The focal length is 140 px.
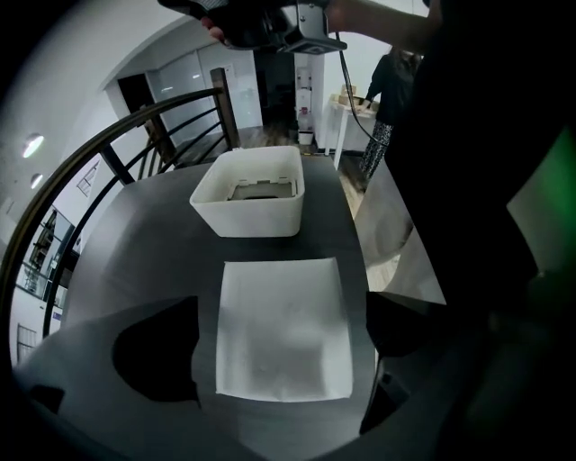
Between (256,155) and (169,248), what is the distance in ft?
0.670

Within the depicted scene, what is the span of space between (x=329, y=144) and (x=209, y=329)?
7.075ft

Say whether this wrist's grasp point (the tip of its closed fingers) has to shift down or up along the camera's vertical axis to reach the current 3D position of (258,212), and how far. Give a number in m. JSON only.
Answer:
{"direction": "up", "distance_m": 0.073}

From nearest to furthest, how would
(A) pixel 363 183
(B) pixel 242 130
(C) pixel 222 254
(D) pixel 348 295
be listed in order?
(D) pixel 348 295 → (C) pixel 222 254 → (A) pixel 363 183 → (B) pixel 242 130

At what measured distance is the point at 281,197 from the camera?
0.707 ft

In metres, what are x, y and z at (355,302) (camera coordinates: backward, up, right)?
(-0.128, -0.077, 0.076)

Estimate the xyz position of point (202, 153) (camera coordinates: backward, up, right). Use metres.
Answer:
(-2.310, 1.596, -1.672)

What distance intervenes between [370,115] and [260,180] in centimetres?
142.4

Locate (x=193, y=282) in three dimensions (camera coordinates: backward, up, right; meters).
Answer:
(-0.147, -0.064, -0.114)

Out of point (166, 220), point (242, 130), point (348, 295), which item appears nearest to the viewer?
point (348, 295)

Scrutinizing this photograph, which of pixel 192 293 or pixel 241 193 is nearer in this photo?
pixel 192 293

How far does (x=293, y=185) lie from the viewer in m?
0.223

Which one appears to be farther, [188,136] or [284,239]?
[188,136]

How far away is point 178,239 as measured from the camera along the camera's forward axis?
0.603ft

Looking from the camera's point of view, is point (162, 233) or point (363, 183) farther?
point (363, 183)

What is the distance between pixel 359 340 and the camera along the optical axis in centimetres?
10.4

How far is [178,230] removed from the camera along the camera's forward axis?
0.194 meters

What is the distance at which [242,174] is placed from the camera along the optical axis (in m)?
0.227

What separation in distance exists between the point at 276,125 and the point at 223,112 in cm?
200.3

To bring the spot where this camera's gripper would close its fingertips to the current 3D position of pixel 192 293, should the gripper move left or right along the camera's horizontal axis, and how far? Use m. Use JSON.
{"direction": "left", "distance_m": 0.121}

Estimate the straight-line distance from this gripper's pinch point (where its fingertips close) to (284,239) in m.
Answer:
0.081

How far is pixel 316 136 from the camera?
178.6cm

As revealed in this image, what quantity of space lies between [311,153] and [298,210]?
2.105 m

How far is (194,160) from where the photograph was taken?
7.091ft

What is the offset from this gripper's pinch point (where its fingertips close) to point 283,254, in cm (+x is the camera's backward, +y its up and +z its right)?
(-5.6, 2.5, -1.0)

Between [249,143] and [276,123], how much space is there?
4.539 feet

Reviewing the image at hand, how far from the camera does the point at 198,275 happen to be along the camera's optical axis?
15.2 cm
